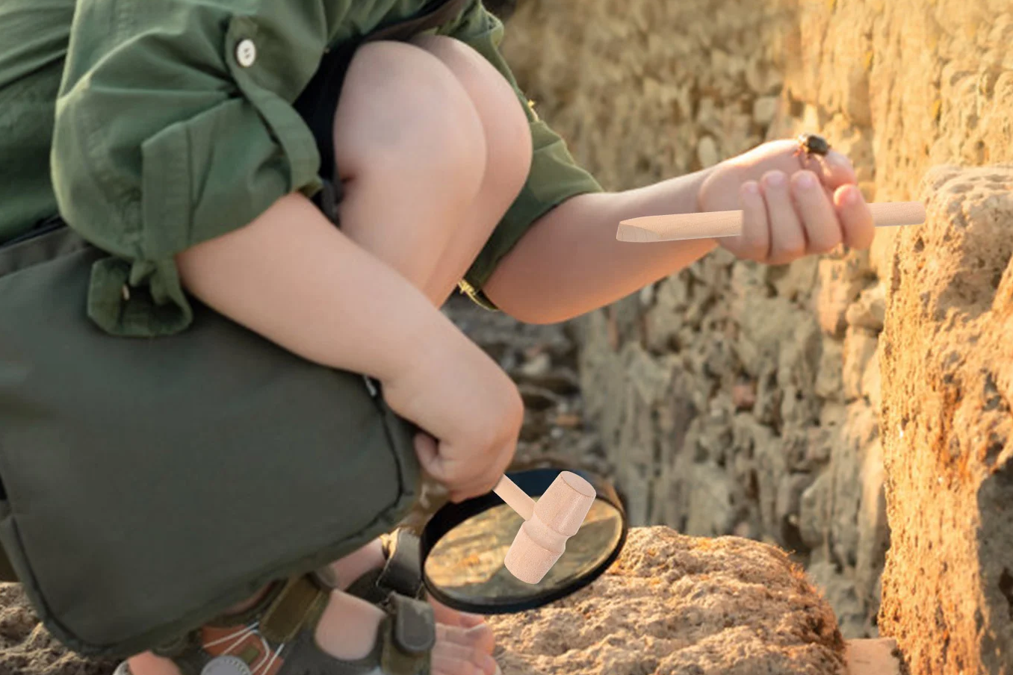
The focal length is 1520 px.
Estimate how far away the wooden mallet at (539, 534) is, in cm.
120.8
